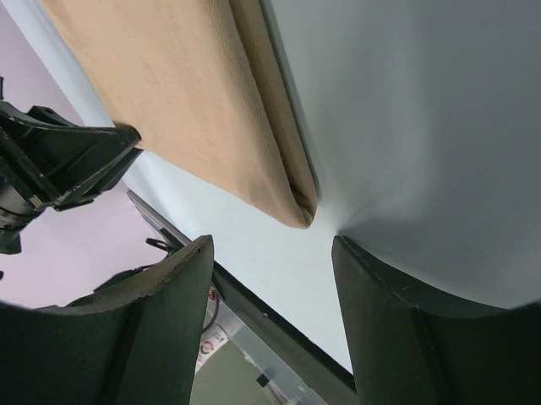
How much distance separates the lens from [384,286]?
88 millimetres

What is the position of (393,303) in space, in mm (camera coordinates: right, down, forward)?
(28, 24, 79)

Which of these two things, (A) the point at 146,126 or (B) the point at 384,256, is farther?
(A) the point at 146,126

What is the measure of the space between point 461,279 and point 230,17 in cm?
11.5

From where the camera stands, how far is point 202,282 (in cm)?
13.0

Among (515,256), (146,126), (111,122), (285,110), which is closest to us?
(515,256)

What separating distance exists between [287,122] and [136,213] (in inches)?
29.80

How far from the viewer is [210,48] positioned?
12.3 cm

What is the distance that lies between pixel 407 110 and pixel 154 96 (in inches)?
6.89

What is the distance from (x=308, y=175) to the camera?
5.27 inches

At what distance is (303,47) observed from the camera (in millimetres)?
101

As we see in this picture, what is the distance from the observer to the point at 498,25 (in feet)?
0.202

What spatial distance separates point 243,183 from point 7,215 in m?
0.268

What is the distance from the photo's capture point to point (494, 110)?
7.0cm

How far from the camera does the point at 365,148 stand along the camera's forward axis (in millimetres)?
106

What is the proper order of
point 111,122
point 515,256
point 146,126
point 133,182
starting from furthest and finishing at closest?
point 133,182 > point 111,122 > point 146,126 > point 515,256

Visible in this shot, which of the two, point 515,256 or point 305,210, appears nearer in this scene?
point 515,256

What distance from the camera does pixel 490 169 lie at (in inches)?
3.09

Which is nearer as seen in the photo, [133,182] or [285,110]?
[285,110]

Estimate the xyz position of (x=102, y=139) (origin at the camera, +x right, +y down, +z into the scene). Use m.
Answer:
(-0.148, -0.056, 0.282)

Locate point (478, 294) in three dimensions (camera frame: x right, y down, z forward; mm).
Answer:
(67, 30, 107)

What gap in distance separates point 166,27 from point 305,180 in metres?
0.090

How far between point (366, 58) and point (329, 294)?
0.141 m
